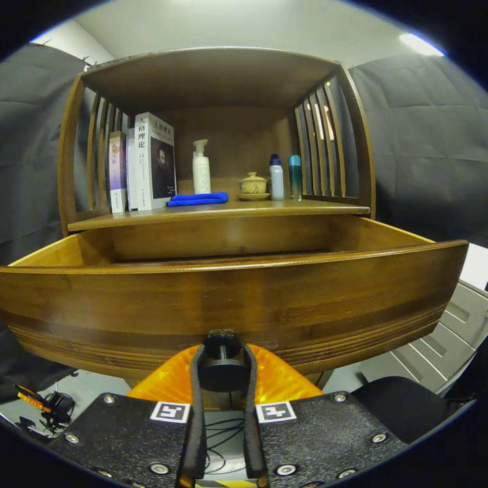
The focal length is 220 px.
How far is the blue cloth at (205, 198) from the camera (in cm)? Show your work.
Real size ≈ 14.3 cm
Edge pixels: (168, 201), (228, 197)
Apparent size = sqrt((228 - 168)^2 + (201 - 197)^2) = 60 px
Distance from the camera = focal length * real size / apparent size = 220 * 14.3 / 60 = 52.4 cm
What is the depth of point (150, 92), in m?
0.40
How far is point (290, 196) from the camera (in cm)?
58.9
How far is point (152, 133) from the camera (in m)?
0.42
